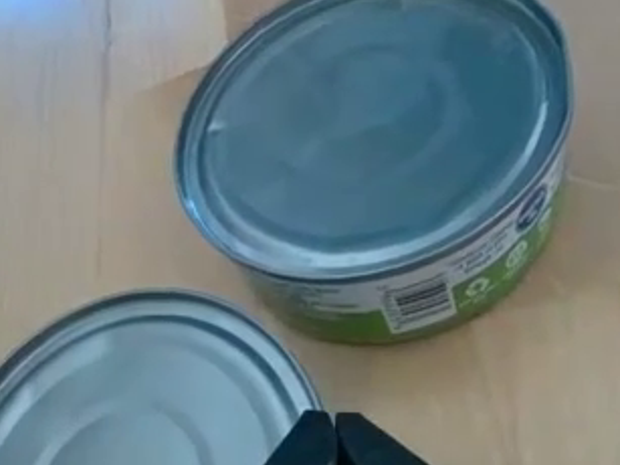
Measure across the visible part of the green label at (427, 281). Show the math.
True span ≈ 5.7 cm
Edge pixels: (284, 320), (540, 252)
Span in pixels = √((540 - 284)² + (320 - 252)²) = 265 px
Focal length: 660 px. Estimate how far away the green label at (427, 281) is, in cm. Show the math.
Depth = focal length · true span / span in pixels = 660 · 5.7 / 265 = 14.2 cm
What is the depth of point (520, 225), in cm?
12.7
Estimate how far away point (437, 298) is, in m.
0.130
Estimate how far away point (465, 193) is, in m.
0.122
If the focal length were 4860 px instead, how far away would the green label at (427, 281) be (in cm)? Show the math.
Depth = focal length · true span / span in pixels = 4860 · 5.7 / 265 = 104.5 cm
